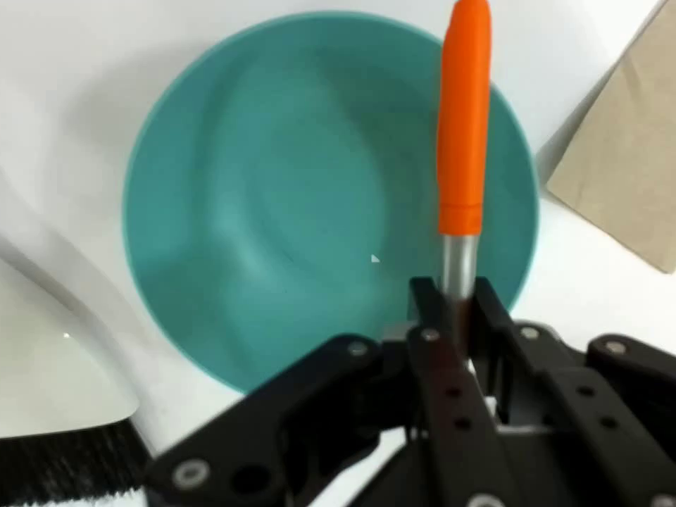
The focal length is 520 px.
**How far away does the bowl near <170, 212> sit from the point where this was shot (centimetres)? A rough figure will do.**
The bowl near <170, 212> sits about 23 centimetres away.

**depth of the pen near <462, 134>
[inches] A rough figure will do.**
About 6 inches.

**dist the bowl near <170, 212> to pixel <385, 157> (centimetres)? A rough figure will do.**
11 centimetres

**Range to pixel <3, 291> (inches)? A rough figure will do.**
Somewhere near 10 inches.

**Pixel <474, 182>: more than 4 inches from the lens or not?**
Yes.

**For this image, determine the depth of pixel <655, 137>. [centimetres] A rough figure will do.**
Around 27 centimetres.

